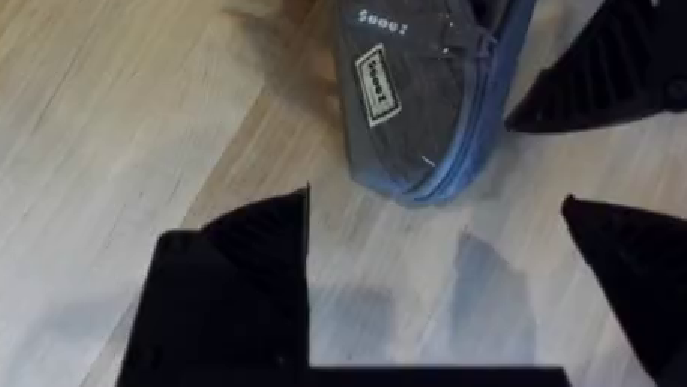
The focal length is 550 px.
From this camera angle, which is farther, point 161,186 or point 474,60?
point 161,186

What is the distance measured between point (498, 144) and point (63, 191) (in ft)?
0.794

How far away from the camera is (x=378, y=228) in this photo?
0.987ft

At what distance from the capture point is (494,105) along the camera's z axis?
246 millimetres

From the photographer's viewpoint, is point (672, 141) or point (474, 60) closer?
point (474, 60)

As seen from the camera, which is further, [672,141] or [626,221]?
[672,141]

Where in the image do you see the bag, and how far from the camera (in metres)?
[416, 83], 0.251 metres

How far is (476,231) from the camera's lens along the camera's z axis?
0.310 meters

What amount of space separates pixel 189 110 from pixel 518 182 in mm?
191

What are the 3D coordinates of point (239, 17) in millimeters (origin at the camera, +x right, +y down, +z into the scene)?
(-61, -103, 313)

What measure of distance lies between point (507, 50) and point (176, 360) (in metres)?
0.195

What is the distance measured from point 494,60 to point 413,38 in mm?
39

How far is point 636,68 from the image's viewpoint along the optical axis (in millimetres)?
155

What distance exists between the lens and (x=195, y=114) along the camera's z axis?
29.6 centimetres

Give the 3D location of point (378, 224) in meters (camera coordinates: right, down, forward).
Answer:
(0.019, 0.017, 0.301)

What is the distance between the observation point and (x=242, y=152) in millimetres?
296

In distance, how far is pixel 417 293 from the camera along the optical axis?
0.297m

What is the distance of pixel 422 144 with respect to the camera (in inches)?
9.96
